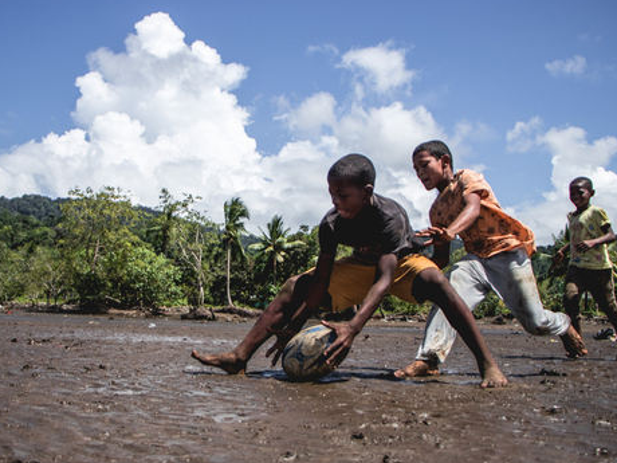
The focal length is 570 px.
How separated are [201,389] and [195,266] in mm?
45286

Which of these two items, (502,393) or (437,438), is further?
(502,393)

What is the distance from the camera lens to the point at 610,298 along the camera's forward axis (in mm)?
7040

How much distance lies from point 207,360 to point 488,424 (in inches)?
94.7

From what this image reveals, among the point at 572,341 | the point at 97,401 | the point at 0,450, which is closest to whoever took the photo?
the point at 0,450

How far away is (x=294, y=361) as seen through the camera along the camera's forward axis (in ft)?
14.0

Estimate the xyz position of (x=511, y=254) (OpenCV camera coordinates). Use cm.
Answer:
(178, 20, 494)

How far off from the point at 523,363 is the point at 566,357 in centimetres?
107

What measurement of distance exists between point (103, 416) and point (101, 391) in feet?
2.64

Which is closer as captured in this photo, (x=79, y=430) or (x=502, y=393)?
(x=79, y=430)

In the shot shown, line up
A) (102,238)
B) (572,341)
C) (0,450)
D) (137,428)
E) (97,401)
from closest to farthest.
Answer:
(0,450)
(137,428)
(97,401)
(572,341)
(102,238)

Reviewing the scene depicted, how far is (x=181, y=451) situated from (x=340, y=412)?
1.08 meters

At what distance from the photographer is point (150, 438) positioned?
89.9 inches

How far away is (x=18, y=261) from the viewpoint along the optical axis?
5140cm

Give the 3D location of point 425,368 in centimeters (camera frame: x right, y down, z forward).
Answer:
(99, 116, 474)

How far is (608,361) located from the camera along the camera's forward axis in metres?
6.50

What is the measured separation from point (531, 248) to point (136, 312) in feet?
111

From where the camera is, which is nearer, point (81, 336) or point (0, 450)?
point (0, 450)

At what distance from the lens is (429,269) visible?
4303mm

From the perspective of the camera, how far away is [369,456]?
6.74ft

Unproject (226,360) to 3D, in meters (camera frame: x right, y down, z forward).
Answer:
(-0.65, 1.01, 4.43)

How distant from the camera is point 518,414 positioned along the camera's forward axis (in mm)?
2945

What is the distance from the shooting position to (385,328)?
2639 cm
